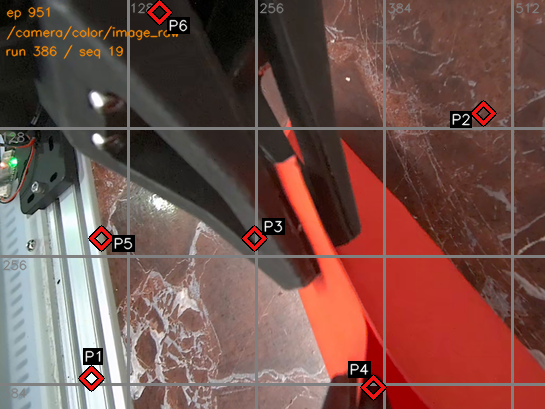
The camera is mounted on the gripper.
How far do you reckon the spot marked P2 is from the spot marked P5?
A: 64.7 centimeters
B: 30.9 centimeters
B
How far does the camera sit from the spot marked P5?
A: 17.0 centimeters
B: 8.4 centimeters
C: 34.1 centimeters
C
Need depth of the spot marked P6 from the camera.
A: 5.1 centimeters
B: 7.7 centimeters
B
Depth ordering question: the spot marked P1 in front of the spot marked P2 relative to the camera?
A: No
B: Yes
A
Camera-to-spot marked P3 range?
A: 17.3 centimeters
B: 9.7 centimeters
B
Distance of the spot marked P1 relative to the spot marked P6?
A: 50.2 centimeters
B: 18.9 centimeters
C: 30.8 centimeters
C
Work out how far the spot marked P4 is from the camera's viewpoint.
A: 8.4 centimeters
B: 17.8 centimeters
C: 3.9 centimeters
A
